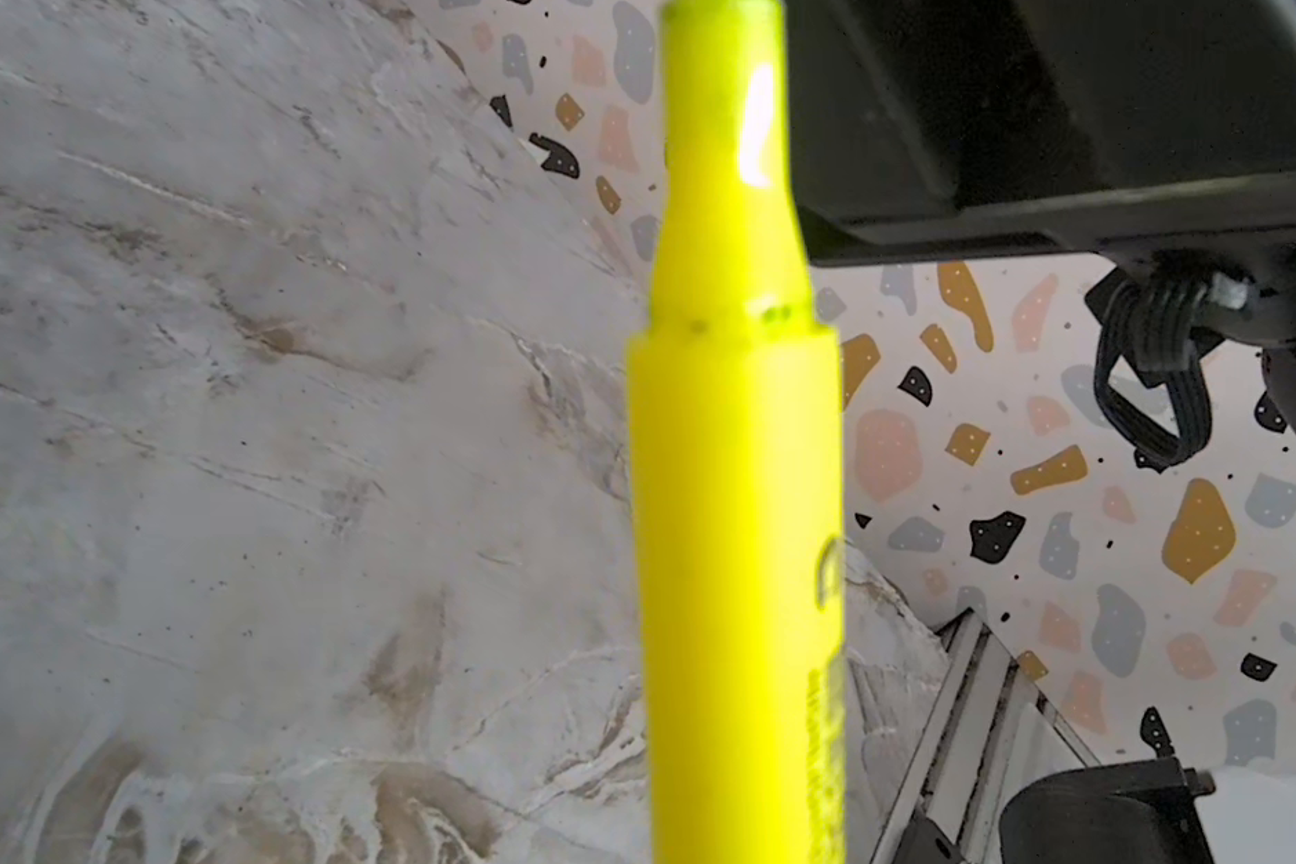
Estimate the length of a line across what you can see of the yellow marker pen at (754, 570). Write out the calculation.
True size ≈ 1.3 cm
Edge pixels: (639, 575), (839, 568)
Size in the image = √((839 − 639)² + (575 − 568)²) = 200 px
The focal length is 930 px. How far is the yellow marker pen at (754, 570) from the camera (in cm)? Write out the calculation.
Depth = focal length × true size / size in the image = 930 × 1.3 / 200 = 6.0 cm
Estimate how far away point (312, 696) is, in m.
0.301
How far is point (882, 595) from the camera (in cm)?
59.9
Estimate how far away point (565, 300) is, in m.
0.542
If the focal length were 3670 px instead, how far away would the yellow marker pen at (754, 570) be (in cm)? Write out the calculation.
Depth = focal length × true size / size in the image = 3670 × 1.3 / 200 = 23.9 cm
